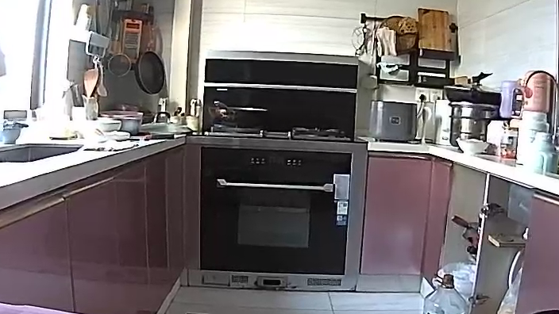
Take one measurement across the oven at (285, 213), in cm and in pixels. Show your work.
Real span ~ 82.2 cm
Edges: (199, 210), (362, 217)
Apparent span = sqrt((362 - 199)**2 + (217 - 210)**2) = 163 px
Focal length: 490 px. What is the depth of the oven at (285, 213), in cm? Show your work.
Depth = focal length * real span / apparent span = 490 * 82.2 / 163 = 247.1 cm
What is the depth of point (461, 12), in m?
2.810
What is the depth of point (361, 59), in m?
2.853
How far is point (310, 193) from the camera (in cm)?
242.7
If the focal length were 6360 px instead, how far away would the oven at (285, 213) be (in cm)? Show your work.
Depth = focal length * real span / apparent span = 6360 * 82.2 / 163 = 3207.3 cm
